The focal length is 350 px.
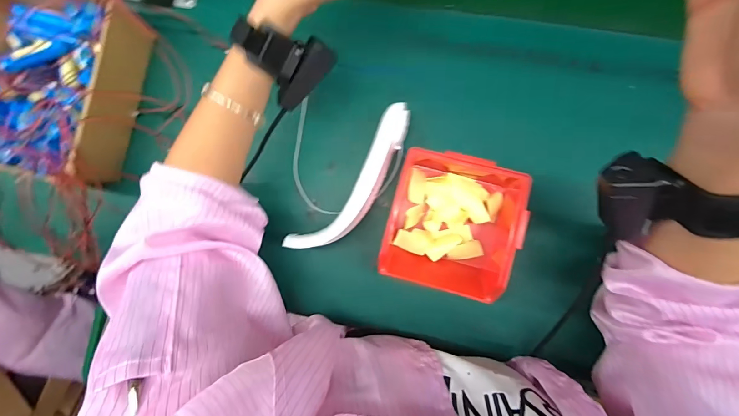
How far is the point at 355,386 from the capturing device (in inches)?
9.97

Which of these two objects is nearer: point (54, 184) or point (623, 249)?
point (623, 249)

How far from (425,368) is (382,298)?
118mm

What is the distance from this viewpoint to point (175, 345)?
0.208 m

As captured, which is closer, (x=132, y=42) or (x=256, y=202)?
(x=256, y=202)

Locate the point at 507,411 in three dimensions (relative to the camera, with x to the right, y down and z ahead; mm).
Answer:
(103, 152, 259)

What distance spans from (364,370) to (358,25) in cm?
37.7

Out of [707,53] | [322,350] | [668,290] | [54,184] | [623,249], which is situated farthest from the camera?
[54,184]

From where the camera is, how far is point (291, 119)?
41.7 centimetres

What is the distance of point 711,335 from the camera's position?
267mm

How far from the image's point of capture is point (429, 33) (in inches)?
16.38

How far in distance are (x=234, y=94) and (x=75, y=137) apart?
0.217 meters

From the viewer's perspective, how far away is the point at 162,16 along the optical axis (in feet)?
1.391

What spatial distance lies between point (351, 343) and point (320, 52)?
0.265 meters

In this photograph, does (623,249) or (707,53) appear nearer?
(707,53)

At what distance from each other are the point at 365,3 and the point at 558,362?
1.486 ft

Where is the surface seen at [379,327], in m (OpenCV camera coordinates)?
(0.012, 0.135, 0.391)

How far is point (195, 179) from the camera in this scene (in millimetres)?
292

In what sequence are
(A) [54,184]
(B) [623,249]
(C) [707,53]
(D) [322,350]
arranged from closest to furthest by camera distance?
1. (C) [707,53]
2. (D) [322,350]
3. (B) [623,249]
4. (A) [54,184]

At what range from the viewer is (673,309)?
0.887ft

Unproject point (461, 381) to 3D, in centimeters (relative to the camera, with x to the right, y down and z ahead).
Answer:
(7.8, 14.6, 29.1)

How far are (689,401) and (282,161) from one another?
1.362 ft

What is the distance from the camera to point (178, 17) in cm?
43.4
